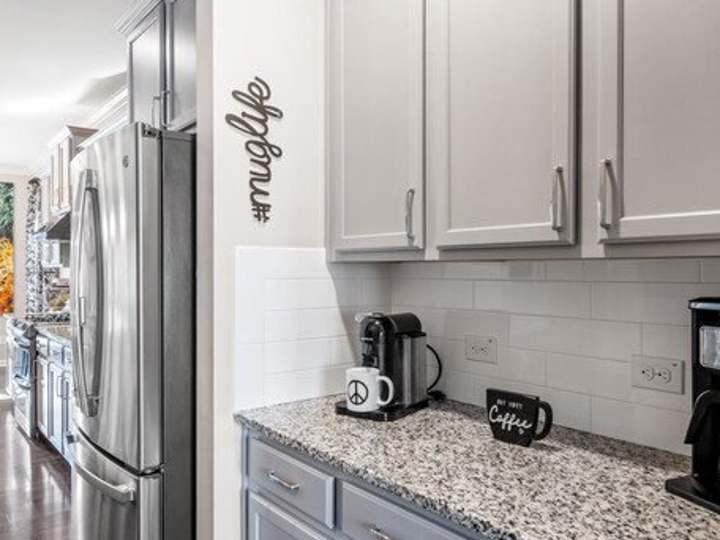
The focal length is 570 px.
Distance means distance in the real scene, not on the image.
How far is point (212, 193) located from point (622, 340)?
4.10ft

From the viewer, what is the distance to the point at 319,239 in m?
2.01

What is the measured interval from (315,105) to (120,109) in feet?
10.9

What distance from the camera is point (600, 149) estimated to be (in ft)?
4.09

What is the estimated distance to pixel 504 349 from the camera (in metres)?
1.83

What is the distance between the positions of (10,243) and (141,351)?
727 cm

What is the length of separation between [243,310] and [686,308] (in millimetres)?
1219

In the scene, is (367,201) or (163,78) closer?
(367,201)

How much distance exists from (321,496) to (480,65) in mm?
1179

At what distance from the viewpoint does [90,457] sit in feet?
6.79

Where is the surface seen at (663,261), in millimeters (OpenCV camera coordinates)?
(756, -21, 1442)

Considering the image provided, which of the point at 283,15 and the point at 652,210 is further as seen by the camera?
the point at 283,15

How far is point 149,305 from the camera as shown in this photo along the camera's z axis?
1.81 m

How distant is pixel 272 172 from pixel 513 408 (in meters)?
1.04

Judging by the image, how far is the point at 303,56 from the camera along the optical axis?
6.39ft

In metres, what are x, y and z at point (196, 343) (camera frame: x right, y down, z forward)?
(-0.55, 0.25, 1.90)

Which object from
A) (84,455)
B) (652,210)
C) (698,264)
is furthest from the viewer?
(84,455)

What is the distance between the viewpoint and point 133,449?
1.84m

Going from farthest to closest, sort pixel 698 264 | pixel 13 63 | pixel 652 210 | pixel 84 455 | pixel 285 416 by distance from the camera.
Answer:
pixel 13 63, pixel 84 455, pixel 285 416, pixel 698 264, pixel 652 210

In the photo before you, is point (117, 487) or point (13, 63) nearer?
point (117, 487)

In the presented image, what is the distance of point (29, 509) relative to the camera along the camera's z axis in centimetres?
324

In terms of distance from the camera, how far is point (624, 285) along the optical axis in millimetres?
1525

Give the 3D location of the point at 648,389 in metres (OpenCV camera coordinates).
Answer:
(0.74, 0.31, 1.48)
